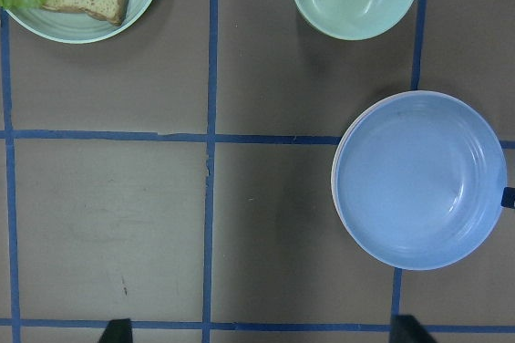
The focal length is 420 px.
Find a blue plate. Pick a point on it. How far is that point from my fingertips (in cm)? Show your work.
Where the fingertips would meet: at (258, 326), depth ≈ 16.0 cm
Blue plate: at (418, 178), depth ≈ 51.3 cm
Forward = object depth - fingertip depth = 51.3 - 16.0 = 35.3 cm
Right of the fingertips ≈ 22.1 cm
Down from the fingertips ≈ -5.1 cm
Straight-line distance = √(forward² + right² + down²) = √(35.3² + 22.1² + (-5.1)²) = 42.0 cm
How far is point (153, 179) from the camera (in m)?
0.51
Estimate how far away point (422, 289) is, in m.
0.54
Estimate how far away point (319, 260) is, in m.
0.53
